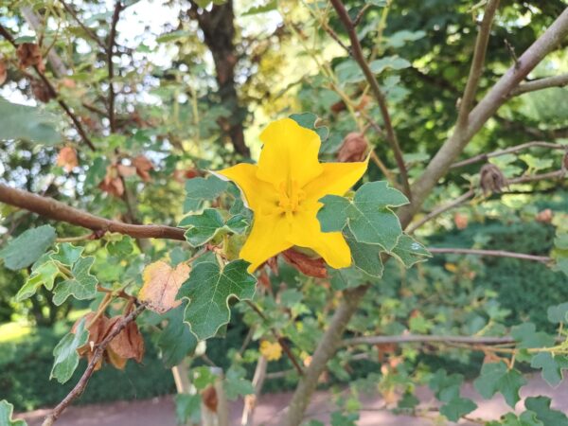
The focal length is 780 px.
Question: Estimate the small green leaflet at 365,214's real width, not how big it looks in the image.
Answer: 3.0 cm

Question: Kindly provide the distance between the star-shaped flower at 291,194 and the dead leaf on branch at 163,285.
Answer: 6.2 cm

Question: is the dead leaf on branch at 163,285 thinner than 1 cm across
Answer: no

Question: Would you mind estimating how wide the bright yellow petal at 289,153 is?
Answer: 2.4 cm

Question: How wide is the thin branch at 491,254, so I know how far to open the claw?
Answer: 0.4 cm

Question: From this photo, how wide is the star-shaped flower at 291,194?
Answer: 5.0 cm

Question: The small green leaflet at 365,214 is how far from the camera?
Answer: 29.3 cm

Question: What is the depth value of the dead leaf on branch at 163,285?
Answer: 31.0 cm

